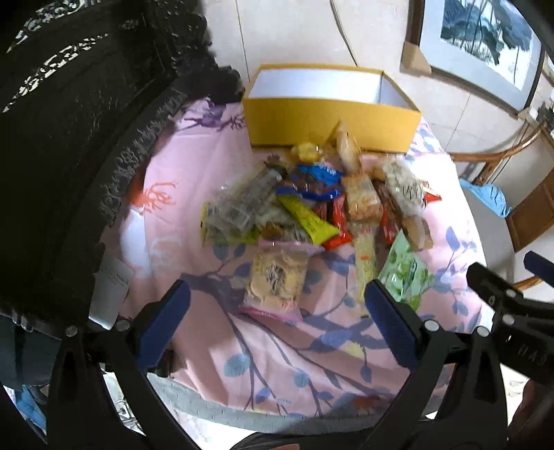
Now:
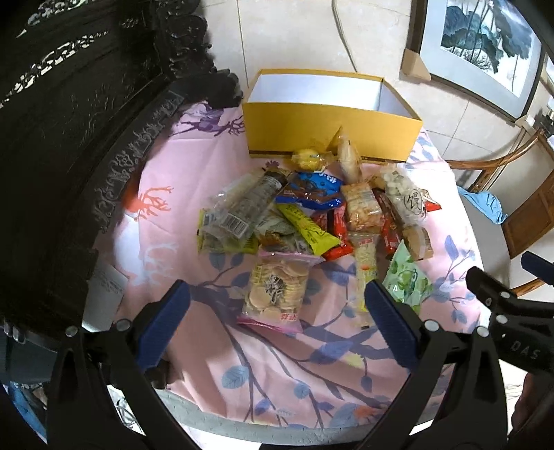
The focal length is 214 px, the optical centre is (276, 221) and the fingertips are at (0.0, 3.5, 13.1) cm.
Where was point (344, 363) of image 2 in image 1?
[344, 353]
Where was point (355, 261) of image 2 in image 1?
[355, 251]
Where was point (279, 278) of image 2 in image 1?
[279, 267]
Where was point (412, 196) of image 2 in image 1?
[411, 187]
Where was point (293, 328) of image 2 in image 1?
[293, 316]
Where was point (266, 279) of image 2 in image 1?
[267, 268]
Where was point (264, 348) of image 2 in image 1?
[265, 336]
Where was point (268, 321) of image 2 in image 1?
[268, 309]
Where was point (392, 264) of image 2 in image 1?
[390, 254]
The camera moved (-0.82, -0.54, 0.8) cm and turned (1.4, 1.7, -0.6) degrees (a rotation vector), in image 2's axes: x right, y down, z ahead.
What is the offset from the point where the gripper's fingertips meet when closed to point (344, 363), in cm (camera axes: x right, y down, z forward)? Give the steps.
Same point in image 1: (344, 353)
Lens distortion: too large to triangulate
Depth ~ 21.6 cm
Right of the camera ~ 8.7 cm
Down from the camera ~ 18.0 cm
Offset = (right, down, depth) - fingertips = (8.7, 18.0, 21.6) - (0.0, 3.5, 13.1) = (8.7, 14.5, 8.5) cm
Would the fingertips close on that exact spot? no
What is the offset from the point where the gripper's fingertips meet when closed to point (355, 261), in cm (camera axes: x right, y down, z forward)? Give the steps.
Same point in image 1: (355, 251)
Lens distortion: small
With the camera's turn undone = (355, 251) rotated by (-1.4, -1.7, 0.6) degrees = (348, 257)
Shift in x = 348 - 355 = -7 px, too small to triangulate
Depth ~ 26.5 cm
Right of the camera ~ 10.5 cm
Down from the camera ~ 5.3 cm
Offset = (right, down, depth) - fingertips = (10.5, 5.3, 26.5) - (0.0, 3.5, 13.1) = (10.5, 1.8, 13.4) cm
Would the fingertips close on that exact spot? no
